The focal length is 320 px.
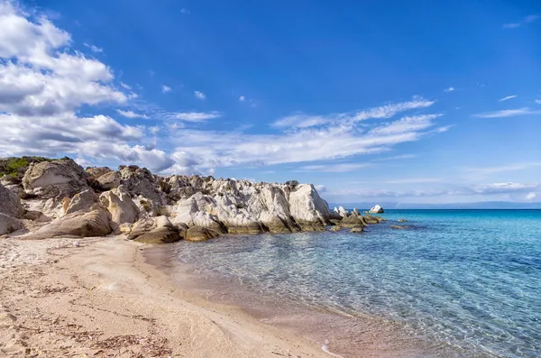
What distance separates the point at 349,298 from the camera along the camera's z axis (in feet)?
40.9

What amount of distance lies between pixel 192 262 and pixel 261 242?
39.2 ft

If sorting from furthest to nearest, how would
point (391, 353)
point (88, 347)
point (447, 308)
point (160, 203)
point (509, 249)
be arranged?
1. point (160, 203)
2. point (509, 249)
3. point (447, 308)
4. point (391, 353)
5. point (88, 347)

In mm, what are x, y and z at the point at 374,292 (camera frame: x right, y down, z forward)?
(4288, 4678, 13180)

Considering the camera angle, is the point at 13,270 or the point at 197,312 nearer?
the point at 197,312

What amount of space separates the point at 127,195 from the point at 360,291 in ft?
98.4

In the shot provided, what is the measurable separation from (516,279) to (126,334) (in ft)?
59.0

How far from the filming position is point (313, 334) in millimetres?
9055

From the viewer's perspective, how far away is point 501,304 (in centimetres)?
1191

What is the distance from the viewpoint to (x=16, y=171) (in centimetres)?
4656

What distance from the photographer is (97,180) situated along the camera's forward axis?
49.0 metres

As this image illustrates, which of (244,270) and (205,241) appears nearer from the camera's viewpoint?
(244,270)

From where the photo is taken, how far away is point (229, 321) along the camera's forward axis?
30.0ft

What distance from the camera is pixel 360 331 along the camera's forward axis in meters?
9.34

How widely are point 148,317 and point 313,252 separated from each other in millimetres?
17650

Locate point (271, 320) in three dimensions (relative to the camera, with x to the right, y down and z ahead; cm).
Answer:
(4, 446, 1009)

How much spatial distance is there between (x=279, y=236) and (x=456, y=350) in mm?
28215

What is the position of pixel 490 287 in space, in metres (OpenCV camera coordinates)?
(9.91, 4.88, 14.45)

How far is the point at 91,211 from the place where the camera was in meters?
30.1

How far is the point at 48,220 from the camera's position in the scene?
3103 cm

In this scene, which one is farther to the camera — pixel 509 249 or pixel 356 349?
pixel 509 249

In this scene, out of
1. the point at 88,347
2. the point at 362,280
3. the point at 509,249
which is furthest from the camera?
the point at 509,249

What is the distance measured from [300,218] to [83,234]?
27.7m
